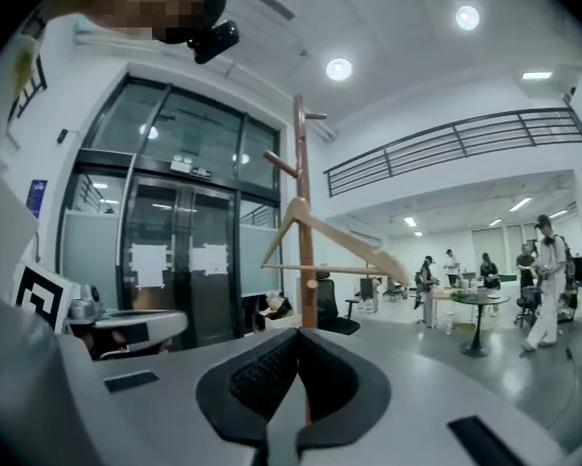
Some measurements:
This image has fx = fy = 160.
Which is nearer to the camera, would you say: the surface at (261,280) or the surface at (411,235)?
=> Looks like the surface at (261,280).
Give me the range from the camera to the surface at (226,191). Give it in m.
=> That's 2.70 metres.
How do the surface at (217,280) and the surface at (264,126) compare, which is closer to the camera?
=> The surface at (217,280) is nearer.
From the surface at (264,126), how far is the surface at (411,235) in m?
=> Best guess: 6.48 metres.
